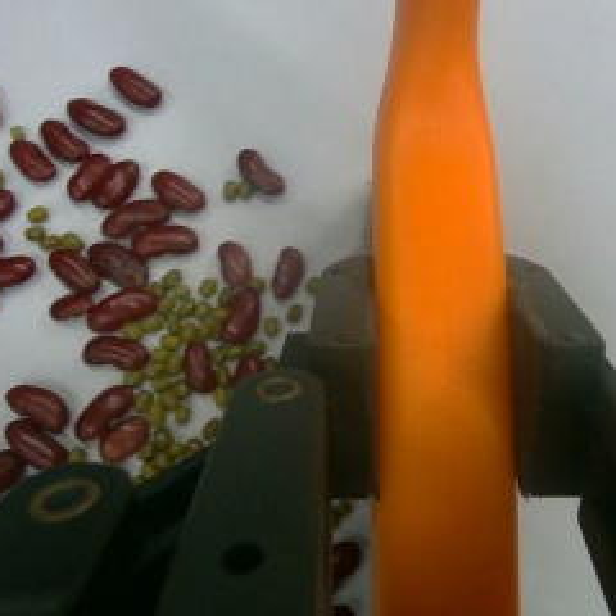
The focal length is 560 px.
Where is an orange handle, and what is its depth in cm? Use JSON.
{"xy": [447, 499], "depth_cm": 8.2}
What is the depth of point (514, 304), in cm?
8.6
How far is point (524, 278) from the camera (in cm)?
9.4
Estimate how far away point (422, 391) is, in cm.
8.4
